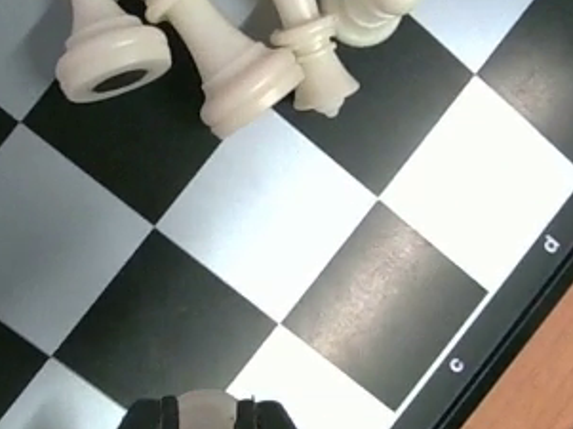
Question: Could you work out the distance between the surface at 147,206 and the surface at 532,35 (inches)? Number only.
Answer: 3.3

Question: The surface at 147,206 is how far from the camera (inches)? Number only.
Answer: 5.5

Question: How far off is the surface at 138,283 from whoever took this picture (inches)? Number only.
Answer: 5.5

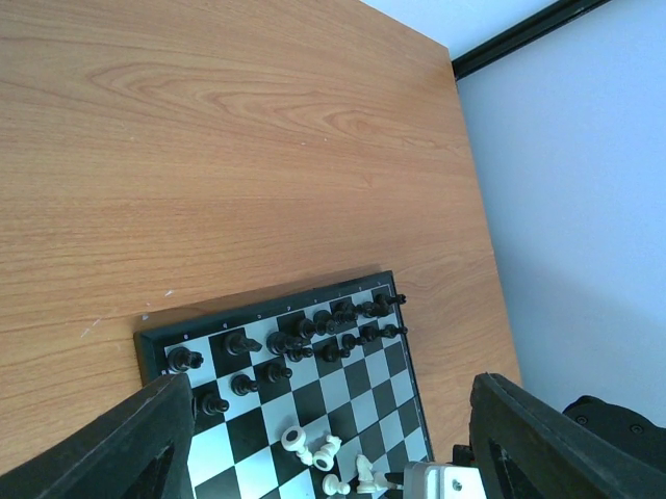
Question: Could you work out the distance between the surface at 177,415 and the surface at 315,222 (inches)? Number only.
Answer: 13.4

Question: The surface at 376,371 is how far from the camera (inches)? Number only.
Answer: 16.3

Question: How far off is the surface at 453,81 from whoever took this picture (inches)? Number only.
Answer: 28.1

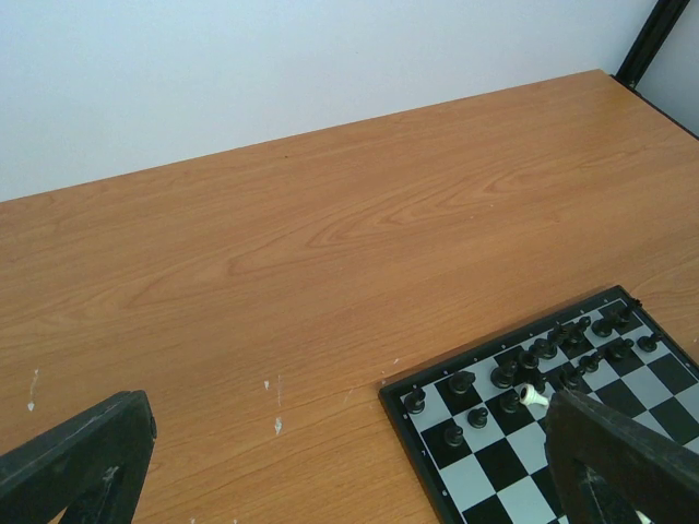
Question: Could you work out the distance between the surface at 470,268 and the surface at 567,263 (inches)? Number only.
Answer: 4.4

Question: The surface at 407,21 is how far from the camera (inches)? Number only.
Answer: 21.1

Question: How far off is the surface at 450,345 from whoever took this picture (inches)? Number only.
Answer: 16.3

